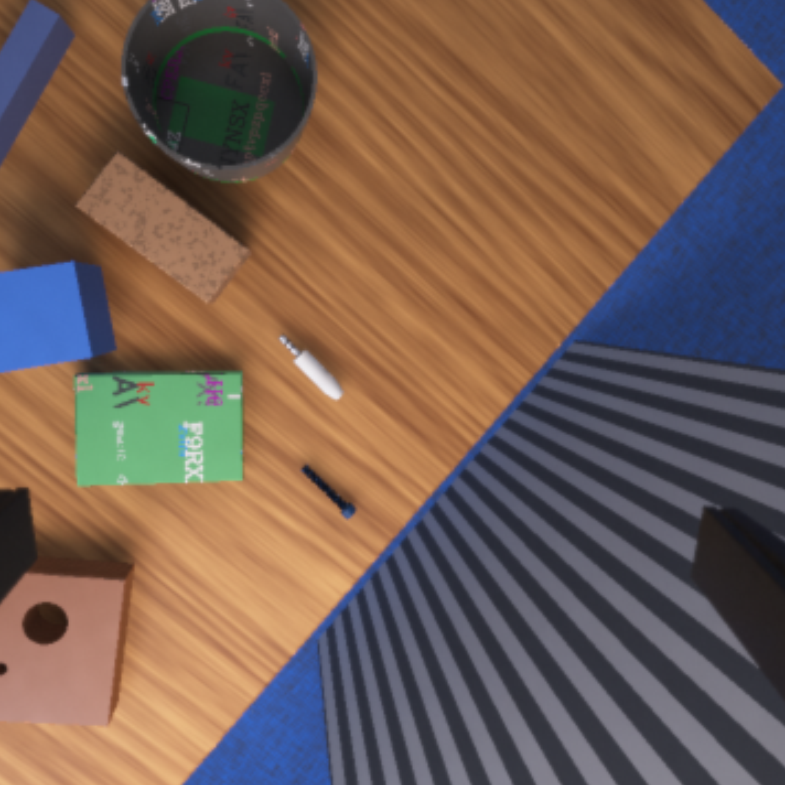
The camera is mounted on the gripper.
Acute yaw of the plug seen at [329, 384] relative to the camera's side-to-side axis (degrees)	46°
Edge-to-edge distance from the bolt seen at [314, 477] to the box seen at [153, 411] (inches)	1.2 inches
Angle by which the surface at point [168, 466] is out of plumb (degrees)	90°
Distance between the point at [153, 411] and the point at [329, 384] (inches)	3.5 inches
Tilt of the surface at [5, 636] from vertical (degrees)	90°
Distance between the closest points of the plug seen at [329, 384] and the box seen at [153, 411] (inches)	1.0 inches
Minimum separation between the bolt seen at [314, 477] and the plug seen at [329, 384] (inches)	1.5 inches
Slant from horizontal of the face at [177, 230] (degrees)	0°
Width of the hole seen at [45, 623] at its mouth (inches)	0.8 inches
